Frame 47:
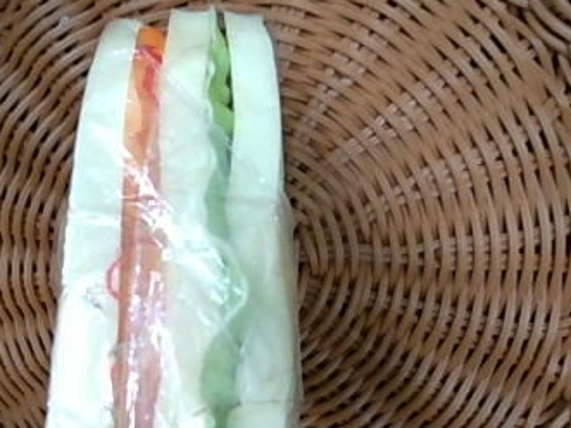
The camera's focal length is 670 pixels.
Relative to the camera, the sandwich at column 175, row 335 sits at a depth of 13.1 centimetres.
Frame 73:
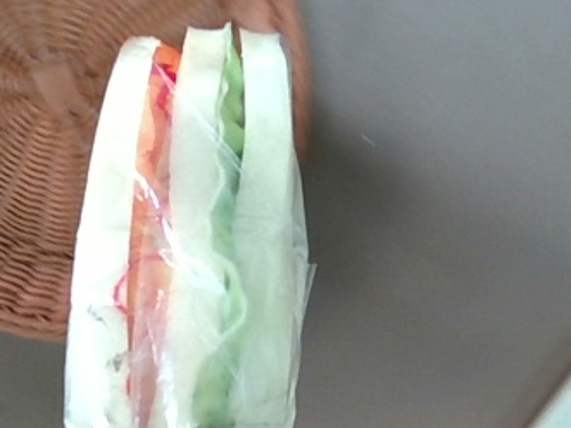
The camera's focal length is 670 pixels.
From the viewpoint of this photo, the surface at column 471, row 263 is 39.7 centimetres away.
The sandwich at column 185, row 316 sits 13.7 centimetres from the camera.
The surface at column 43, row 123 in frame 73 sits 39.6 centimetres from the camera.
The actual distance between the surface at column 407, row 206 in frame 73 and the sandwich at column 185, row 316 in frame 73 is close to 27.2 centimetres.
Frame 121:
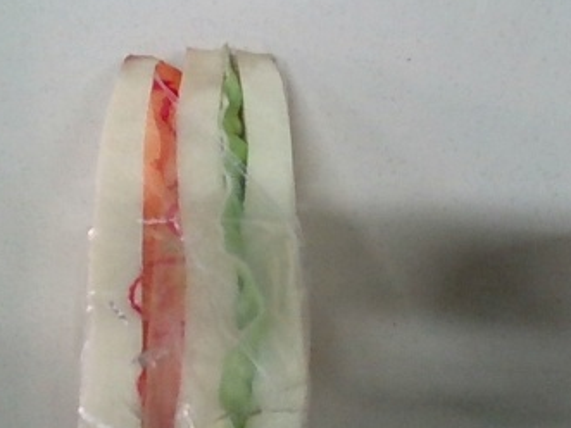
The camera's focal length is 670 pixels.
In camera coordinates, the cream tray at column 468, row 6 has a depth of 18.7 centimetres.
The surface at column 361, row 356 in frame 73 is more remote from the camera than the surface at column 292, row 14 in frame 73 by 10.8 centimetres.
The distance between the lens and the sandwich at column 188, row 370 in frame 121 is 12.7 centimetres.
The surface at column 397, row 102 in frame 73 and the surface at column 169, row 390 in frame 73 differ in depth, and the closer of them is the surface at column 169, row 390 in frame 73.
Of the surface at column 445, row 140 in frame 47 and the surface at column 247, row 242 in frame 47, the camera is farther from the surface at column 445, row 140 in frame 47.
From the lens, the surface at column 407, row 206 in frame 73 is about 39.3 centimetres away.
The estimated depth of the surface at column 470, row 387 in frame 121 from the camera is 20.3 centimetres.
